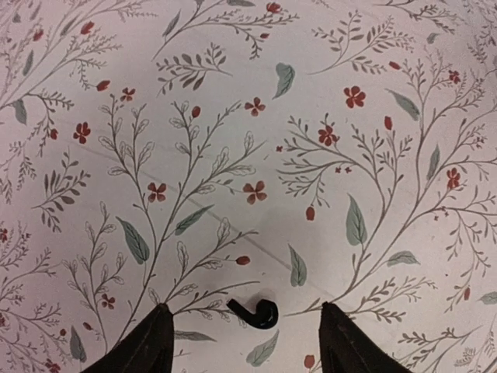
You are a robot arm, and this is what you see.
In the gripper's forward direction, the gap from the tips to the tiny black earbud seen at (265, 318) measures 37 millimeters.
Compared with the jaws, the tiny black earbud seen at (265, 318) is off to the right.
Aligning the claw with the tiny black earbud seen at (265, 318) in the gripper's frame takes 11 millimeters right and 54 millimeters down.
